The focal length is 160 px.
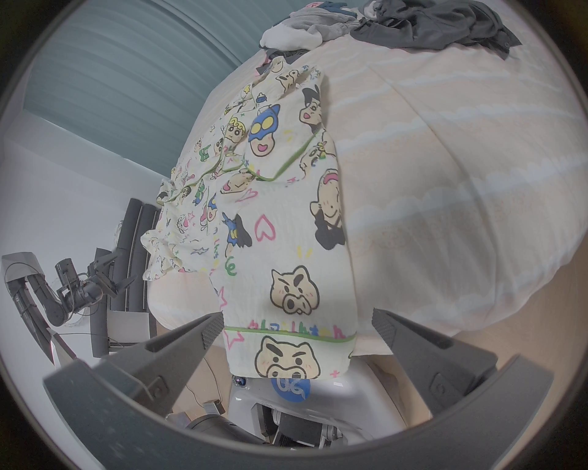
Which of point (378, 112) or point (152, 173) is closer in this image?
point (378, 112)

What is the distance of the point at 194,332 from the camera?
0.197 feet

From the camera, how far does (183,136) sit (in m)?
1.37

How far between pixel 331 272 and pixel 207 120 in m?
0.73

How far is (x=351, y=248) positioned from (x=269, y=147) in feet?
0.42

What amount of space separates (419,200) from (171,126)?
6.853 feet

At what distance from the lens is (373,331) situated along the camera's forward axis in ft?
0.32

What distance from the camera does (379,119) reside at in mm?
125

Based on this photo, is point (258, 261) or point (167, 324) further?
point (167, 324)

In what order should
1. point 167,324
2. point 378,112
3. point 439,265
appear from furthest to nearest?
point 167,324
point 378,112
point 439,265

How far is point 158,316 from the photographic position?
0.988 ft

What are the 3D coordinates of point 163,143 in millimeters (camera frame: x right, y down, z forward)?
(-1492, -1043, 1329)

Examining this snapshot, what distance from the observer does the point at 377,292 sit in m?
0.10

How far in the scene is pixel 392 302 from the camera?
0.09 meters

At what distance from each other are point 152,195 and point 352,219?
2316 mm

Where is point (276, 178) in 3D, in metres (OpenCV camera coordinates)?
(-0.018, -0.059, 0.160)

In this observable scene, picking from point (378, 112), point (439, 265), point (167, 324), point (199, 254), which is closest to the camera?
point (439, 265)

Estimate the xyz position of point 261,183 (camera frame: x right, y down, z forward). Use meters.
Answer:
(-0.033, -0.053, 0.157)

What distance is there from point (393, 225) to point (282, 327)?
0.11 meters

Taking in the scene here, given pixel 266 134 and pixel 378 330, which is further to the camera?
pixel 266 134

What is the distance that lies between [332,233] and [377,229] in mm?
33

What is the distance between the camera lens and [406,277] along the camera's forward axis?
0.09 m

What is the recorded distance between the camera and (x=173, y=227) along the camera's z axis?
27.5 centimetres
